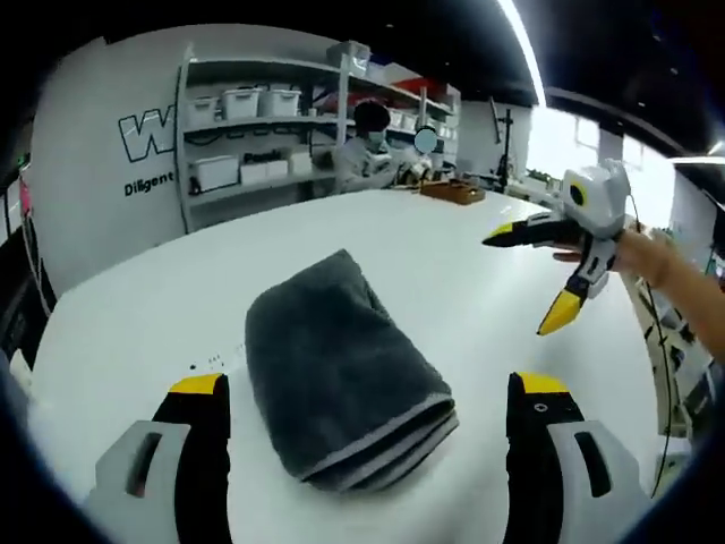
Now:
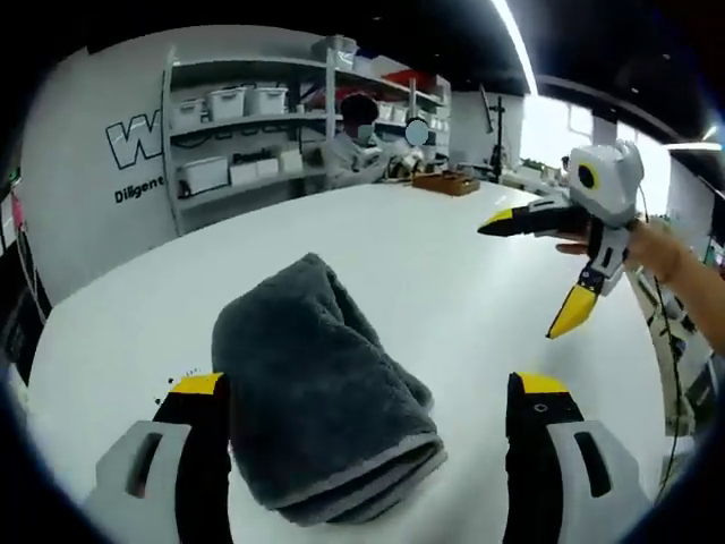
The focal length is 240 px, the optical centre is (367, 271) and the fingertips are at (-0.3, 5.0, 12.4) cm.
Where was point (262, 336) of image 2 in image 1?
[299, 320]
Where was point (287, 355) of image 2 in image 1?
[320, 337]
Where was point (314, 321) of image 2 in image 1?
[348, 305]
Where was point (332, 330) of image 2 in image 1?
[365, 313]
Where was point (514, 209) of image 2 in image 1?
[515, 222]
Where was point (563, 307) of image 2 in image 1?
[552, 308]
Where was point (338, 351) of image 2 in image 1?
[368, 333]
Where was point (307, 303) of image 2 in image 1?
[342, 290]
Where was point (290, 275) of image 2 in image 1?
[325, 267]
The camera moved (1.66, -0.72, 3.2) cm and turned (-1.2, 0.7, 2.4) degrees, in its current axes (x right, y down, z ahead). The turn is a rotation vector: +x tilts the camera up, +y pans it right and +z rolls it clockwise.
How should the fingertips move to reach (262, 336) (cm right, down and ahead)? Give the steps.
Match in image 1: (299, 320)
Lens distortion: too large to triangulate
Depth ≈ 14.0 cm
Right of the camera ≈ -6.7 cm
Down from the camera ≈ 4.1 cm
Offset = (right, down, depth) - fingertips = (-6.7, 4.1, 14.0) - (-0.3, 5.0, 12.4) = (-6.4, -0.9, 1.6) cm
Between the fingers? no
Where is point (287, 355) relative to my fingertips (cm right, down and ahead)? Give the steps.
Match in image 1: (320, 337)
Lens distortion: too large to triangulate
Depth ≈ 13.1 cm
Right of the camera ≈ -4.7 cm
Down from the camera ≈ 5.0 cm
Offset = (right, down, depth) - fingertips = (-4.7, 5.0, 13.1) - (-0.3, 5.0, 12.4) = (-4.4, 0.0, 0.7) cm
Between the fingers? maybe
